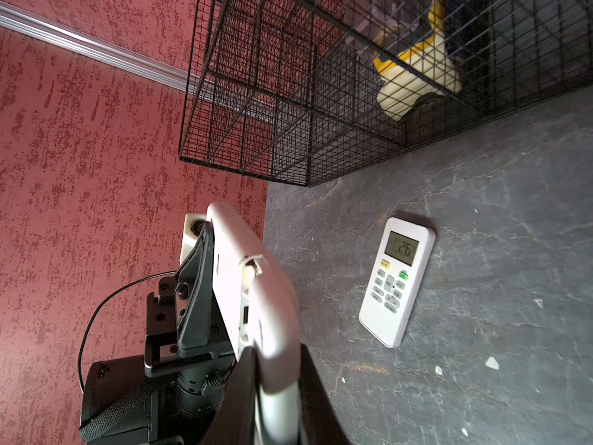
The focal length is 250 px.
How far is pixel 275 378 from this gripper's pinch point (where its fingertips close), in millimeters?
21

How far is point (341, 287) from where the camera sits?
1.275 ft

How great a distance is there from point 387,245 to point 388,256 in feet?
0.042

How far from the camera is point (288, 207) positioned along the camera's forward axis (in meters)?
0.571

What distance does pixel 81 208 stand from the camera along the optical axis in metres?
0.515

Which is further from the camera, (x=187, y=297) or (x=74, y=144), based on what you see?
(x=74, y=144)

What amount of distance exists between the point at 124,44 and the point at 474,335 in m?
0.805

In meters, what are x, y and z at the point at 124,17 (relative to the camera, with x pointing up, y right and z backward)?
(0.402, -0.361, -0.480)

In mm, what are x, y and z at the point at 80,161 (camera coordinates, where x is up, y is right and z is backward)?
(130, -492, -520)

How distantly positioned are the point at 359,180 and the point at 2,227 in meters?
0.690

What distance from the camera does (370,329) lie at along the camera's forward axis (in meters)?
0.313

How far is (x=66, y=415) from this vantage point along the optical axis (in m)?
0.480

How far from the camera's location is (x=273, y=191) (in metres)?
0.653

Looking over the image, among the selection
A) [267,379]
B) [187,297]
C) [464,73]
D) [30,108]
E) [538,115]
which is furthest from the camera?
[30,108]

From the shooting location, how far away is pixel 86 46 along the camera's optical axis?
52.3 centimetres

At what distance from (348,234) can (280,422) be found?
0.330 m

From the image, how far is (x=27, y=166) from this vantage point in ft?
1.541

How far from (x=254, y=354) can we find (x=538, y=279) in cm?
23.1

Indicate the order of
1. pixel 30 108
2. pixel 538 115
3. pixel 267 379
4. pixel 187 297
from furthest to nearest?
1. pixel 30 108
2. pixel 538 115
3. pixel 187 297
4. pixel 267 379

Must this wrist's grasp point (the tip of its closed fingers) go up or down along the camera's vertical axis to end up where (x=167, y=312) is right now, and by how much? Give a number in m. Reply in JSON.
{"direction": "down", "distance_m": 0.020}

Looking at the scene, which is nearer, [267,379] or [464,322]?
[267,379]

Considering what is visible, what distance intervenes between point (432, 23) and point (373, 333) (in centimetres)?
29.7

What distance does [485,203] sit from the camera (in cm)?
24.4

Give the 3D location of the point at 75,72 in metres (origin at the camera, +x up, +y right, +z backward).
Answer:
(0.328, -0.515, -0.525)

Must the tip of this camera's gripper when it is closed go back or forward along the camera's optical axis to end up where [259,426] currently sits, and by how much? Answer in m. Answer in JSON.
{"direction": "back", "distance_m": 0.018}

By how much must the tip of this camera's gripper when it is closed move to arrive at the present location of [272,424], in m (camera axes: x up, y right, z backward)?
(-0.008, 0.003, 0.020)

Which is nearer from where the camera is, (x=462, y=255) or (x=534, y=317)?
(x=534, y=317)
